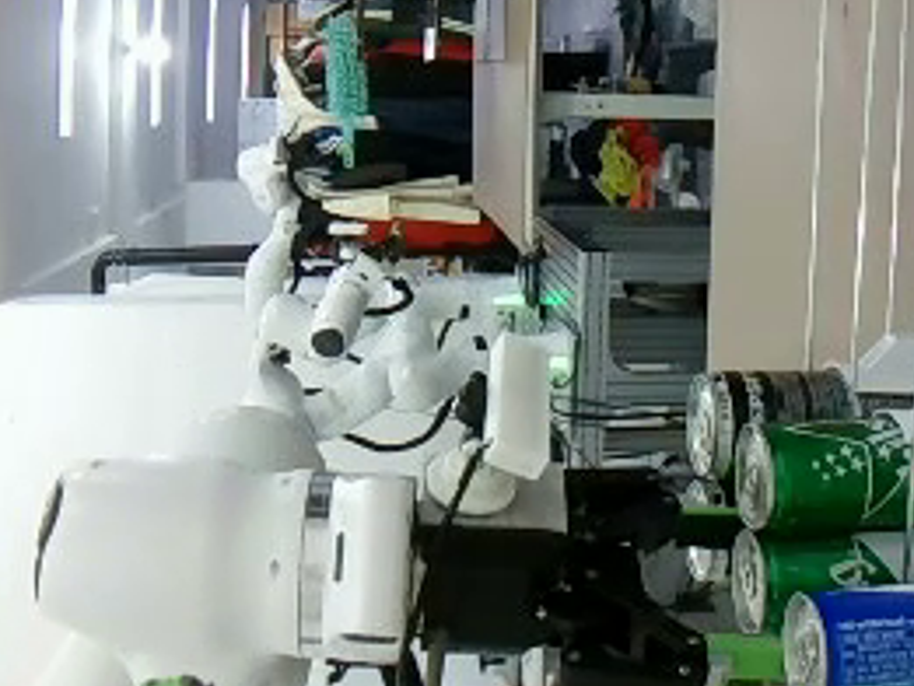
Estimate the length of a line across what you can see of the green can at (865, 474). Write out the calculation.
Physical span ≈ 5.0 cm
Endpoints: (863, 422), (869, 527)
Span in pixels = √((869 - 863)² + (527 - 422)²) = 105 px
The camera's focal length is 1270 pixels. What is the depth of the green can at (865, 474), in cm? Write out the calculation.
Distance from the camera = focal length · physical span / span in pixels = 1270 · 5.0 / 105 = 60.5 cm
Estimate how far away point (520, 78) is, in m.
2.566
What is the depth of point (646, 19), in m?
4.321
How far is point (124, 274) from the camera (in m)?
4.543
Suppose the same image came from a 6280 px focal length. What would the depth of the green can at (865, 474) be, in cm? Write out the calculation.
Distance from the camera = focal length · physical span / span in pixels = 6280 · 5.0 / 105 = 299.0 cm
